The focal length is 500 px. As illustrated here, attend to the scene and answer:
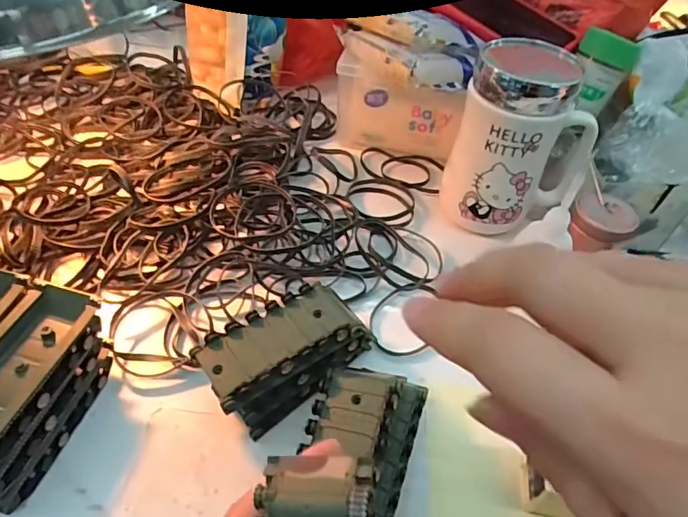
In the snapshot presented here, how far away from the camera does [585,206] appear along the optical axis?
0.359m

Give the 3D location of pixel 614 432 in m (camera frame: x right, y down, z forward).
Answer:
(0.056, 0.036, 0.102)

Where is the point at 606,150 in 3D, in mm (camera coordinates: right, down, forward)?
(230, -95, 435)

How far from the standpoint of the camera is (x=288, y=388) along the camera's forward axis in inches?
11.30

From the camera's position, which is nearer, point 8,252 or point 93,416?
point 93,416

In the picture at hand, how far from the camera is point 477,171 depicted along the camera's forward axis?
1.256ft

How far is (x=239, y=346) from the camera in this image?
282 mm

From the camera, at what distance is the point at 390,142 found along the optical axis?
0.490 m

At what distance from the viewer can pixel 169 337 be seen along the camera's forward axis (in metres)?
0.328

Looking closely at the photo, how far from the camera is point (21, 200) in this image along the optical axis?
38.1cm

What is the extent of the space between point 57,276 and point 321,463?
27.6 cm

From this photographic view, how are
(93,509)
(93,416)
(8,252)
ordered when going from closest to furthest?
1. (93,509)
2. (93,416)
3. (8,252)

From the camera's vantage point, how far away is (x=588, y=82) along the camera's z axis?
17.31 inches

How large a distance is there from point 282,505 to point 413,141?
0.375 metres

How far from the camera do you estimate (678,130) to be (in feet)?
1.307

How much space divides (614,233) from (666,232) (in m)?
0.115

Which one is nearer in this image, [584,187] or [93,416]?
[93,416]

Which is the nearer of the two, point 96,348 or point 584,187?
point 96,348

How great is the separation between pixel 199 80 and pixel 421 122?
22.4cm

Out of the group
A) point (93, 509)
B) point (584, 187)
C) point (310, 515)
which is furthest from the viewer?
point (584, 187)

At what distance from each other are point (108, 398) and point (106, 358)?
0.077 feet

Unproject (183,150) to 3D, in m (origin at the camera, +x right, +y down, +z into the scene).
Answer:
(-0.132, -0.088, 0.408)

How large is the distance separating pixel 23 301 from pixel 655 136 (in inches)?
18.20
